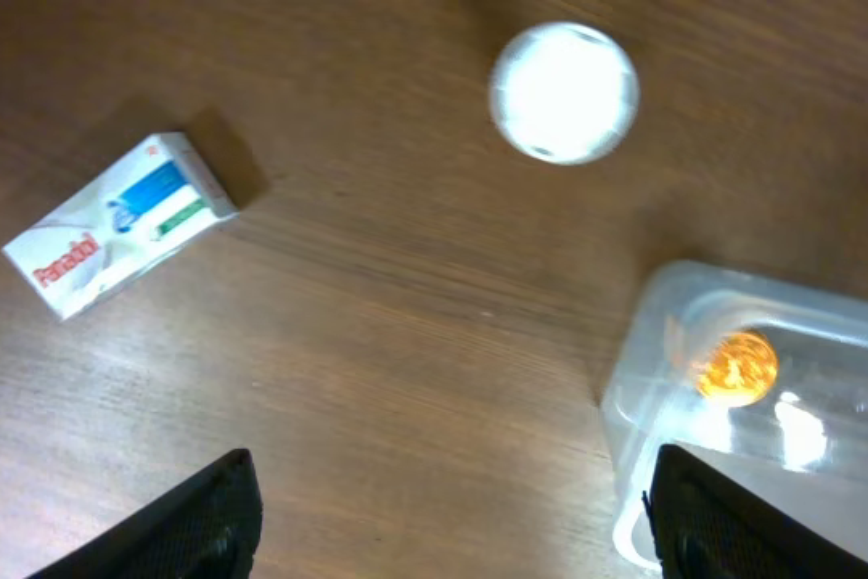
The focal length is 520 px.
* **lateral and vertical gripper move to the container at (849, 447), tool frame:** 24.1cm to the right, then 15.5cm down
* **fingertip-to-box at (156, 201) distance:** 24.5cm
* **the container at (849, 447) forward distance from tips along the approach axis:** 17.3cm
